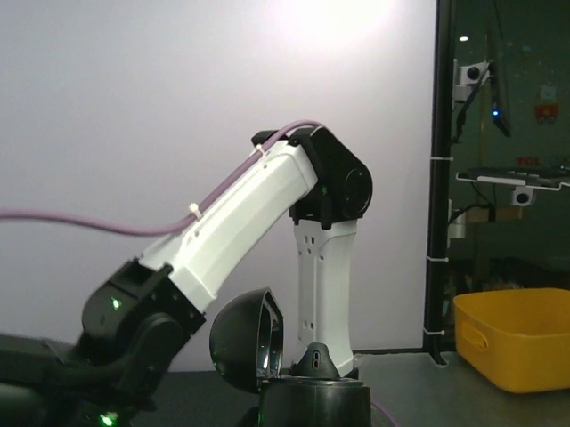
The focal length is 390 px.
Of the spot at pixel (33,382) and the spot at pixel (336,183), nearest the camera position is the spot at pixel (33,382).
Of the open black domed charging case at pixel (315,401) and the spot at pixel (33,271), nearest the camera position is the open black domed charging case at pixel (315,401).
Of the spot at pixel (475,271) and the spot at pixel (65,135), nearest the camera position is the spot at pixel (65,135).
